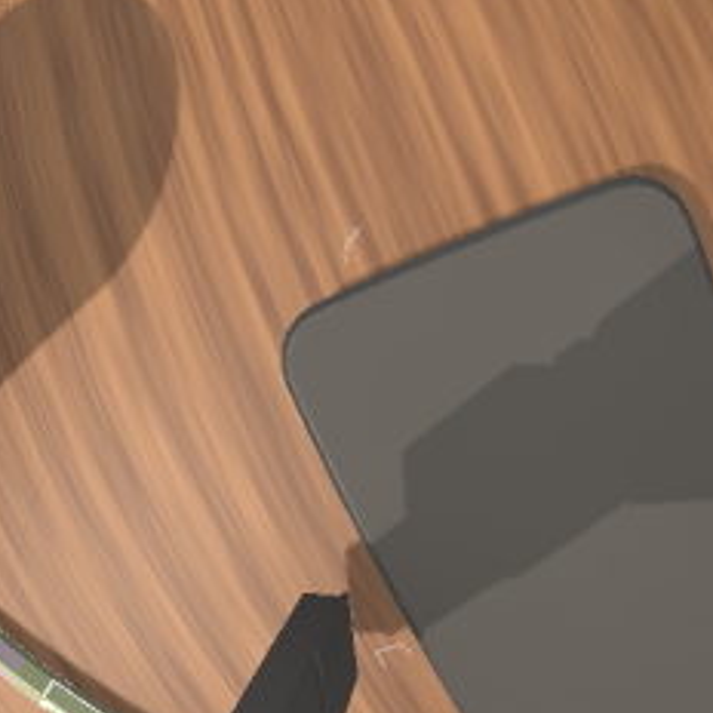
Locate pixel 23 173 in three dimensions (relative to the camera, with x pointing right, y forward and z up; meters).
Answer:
(-0.071, 0.110, 0.038)

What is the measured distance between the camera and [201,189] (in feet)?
0.335

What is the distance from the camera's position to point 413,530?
0.305 feet

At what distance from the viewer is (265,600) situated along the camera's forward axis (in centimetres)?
10.9

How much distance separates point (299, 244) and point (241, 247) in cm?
1.1

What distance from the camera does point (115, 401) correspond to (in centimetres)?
11.1

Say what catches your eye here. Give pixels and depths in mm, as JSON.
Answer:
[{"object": "phone", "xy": [576, 514], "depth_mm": 87}, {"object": "pencil", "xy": [10, 656], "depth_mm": 121}]

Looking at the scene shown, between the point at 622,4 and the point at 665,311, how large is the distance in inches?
2.15

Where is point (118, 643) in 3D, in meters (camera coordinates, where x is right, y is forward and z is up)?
(-0.057, 0.119, -0.062)

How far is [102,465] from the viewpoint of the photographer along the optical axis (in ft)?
0.372

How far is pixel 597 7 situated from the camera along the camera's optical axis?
3.33 inches

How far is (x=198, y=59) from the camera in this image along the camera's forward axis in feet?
0.328

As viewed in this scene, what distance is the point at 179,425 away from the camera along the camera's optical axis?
0.108m
